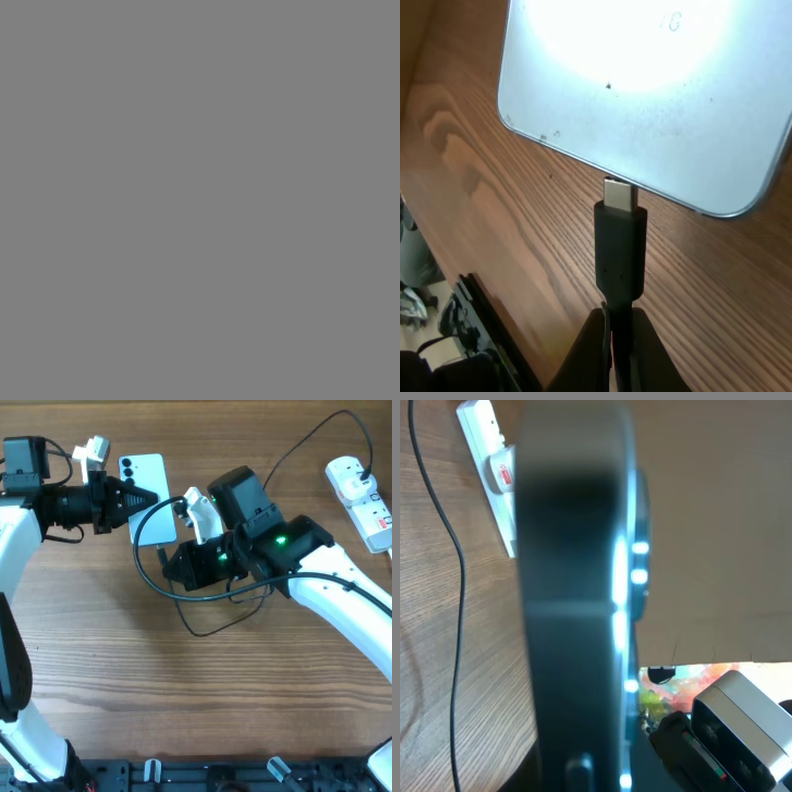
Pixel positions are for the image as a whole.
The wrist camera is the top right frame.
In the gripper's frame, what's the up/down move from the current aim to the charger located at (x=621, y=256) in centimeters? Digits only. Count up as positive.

+2.1

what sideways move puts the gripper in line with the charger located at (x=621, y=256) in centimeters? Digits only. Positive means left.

-0.1

